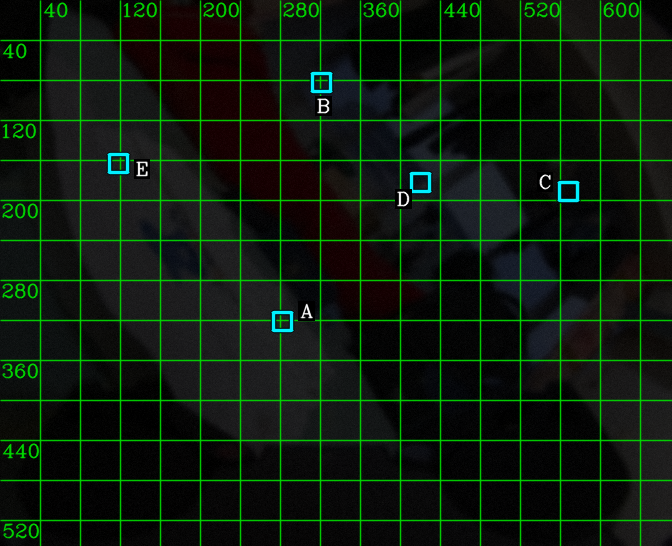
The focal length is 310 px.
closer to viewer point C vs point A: point A
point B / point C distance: 234 cm
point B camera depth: 243 cm
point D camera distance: 256 cm
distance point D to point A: 253 cm
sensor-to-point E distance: 28 cm
